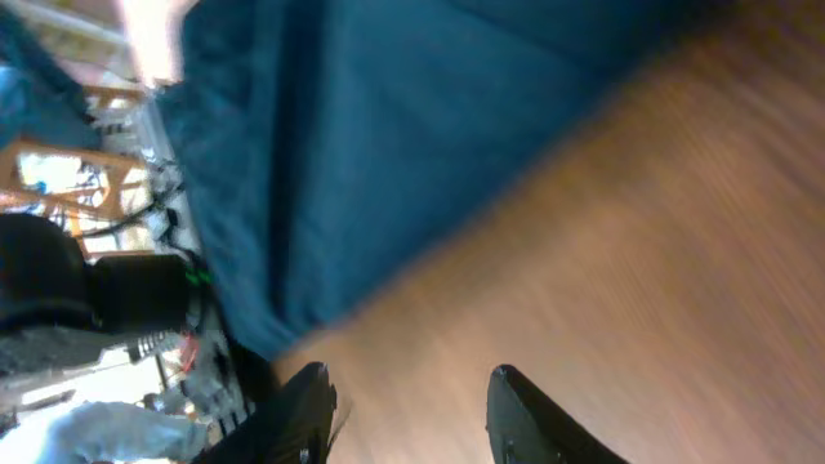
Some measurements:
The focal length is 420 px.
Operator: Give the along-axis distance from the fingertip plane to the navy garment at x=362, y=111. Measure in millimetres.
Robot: Close to 142 mm.
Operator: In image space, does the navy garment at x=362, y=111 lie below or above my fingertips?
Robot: The navy garment at x=362, y=111 appears above the fingertips in the 2D image.
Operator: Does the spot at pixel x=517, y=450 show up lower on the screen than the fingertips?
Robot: Yes.
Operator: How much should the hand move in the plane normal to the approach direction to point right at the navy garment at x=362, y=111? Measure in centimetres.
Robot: Go 2.4 cm left and 3.9 cm up.
